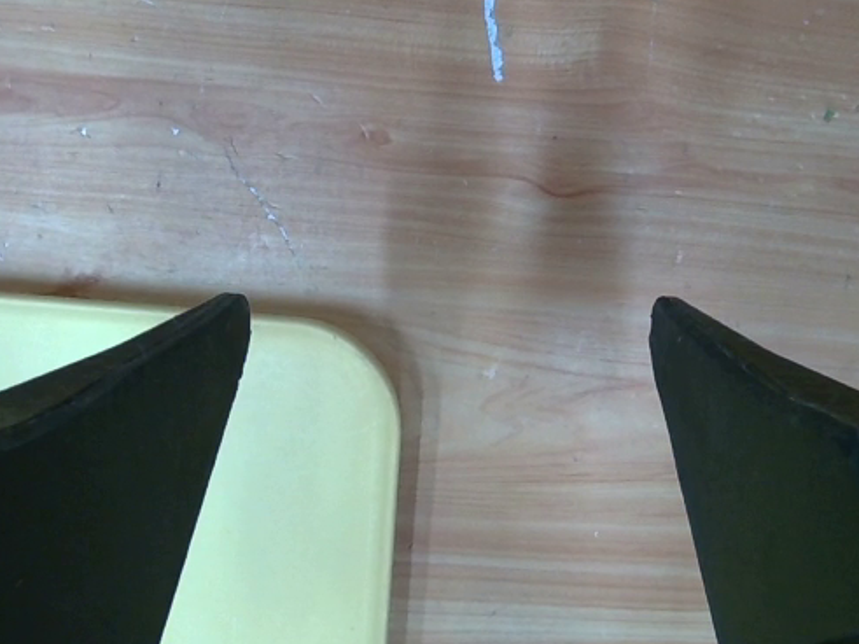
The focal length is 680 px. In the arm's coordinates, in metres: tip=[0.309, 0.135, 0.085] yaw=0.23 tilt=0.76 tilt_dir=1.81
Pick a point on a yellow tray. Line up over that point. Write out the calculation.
Yellow tray: at (289, 566)
Where the gripper would land: (456, 262)
Error right in the image ~ -0.057 m
Error up in the image ~ -0.105 m
Image right, in the arm's axes = (cos(yaw), sin(yaw)) = (cos(0.23), sin(0.23)) = (0.974, 0.228)
Image up, in the arm's axes = (-sin(yaw), cos(yaw)) = (-0.228, 0.974)
Move = error right * image right + error up * image up = -0.057 * (0.974, 0.228) + (-0.105) * (-0.228, 0.974) = (-0.032, -0.115) m
Goal = tip + move = (0.309, 0.135) + (-0.032, -0.115) = (0.277, 0.020) m
Distance to move = sqrt((-0.032)**2 + (-0.115)**2) = 0.119 m
Lined up to begin with (within 0.02 m)? 0.119 >= 0.02, so no
